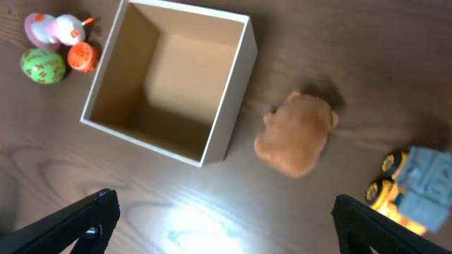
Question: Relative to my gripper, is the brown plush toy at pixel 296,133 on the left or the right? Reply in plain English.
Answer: Aligning the TCP with the brown plush toy at pixel 296,133 requires a shift to the right.

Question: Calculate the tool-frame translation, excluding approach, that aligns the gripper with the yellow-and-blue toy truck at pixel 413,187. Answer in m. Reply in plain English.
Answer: To line the gripper up with the yellow-and-blue toy truck at pixel 413,187 in its own frame, it should move 0.202 meters right and 0.090 meters down.

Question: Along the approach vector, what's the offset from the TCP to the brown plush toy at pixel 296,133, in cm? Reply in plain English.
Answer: The forward offset of the brown plush toy at pixel 296,133 from the gripper's fingertips along the approach axis is 15.8 centimeters.

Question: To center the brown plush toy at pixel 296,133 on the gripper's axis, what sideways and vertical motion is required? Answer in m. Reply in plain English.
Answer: The alignment correction needed for the brown plush toy at pixel 296,133 in the gripper's frame is 0.080 meters right and 0.043 meters down.

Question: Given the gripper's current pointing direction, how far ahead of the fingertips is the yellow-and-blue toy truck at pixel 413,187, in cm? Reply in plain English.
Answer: The fingertips would draw level with the yellow-and-blue toy truck at pixel 413,187 after a forward move of 12.4 centimeters.

